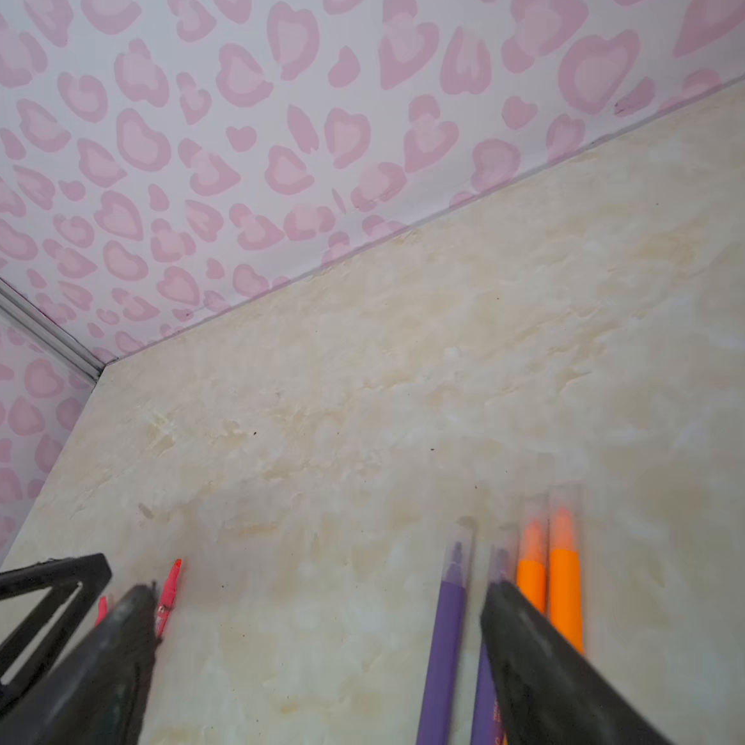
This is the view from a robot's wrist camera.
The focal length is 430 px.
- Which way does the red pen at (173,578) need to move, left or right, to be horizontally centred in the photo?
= right
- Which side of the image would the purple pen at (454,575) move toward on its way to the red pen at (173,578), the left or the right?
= left
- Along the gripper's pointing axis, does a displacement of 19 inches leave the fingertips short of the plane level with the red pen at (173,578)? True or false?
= False.
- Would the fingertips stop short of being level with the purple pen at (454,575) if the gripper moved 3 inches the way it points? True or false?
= True.
